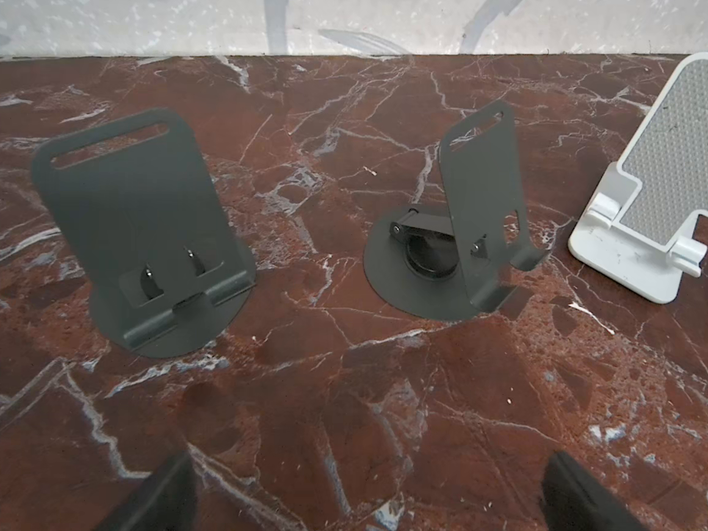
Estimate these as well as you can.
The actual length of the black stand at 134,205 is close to 110 millimeters.
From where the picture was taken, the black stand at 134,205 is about 168 millimeters away.
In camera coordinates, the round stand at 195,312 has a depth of 191 millimeters.
